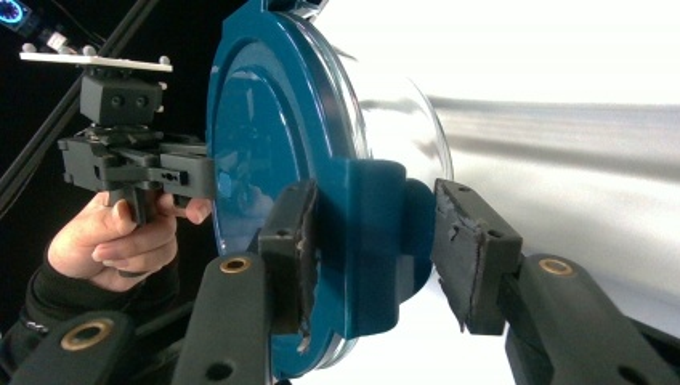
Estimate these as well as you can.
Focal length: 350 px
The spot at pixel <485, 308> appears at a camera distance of 2.9 inches.
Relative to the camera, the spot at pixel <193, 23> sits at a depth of 42.8 inches.
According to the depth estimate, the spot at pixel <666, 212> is 9.5 inches from the camera.
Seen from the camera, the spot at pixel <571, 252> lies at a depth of 10.5 inches.
